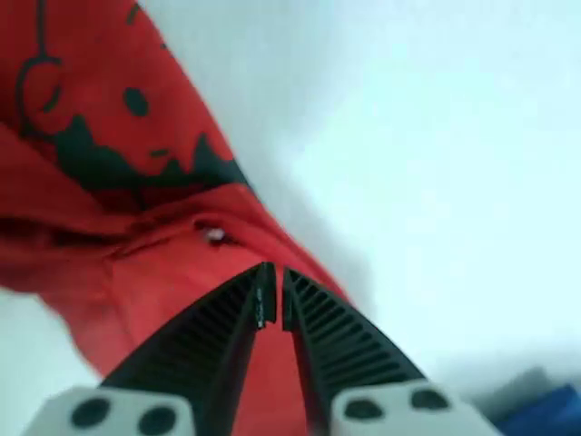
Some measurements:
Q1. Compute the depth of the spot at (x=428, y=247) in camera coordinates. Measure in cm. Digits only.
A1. 18.0

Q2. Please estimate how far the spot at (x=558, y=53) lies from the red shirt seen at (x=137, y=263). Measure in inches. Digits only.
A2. 7.4

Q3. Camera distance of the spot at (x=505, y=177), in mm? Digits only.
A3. 175

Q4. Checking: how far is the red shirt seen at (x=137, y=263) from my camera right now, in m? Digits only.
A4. 0.162

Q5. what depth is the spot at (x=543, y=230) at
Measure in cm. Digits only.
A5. 18.3

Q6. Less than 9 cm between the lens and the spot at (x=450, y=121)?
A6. no

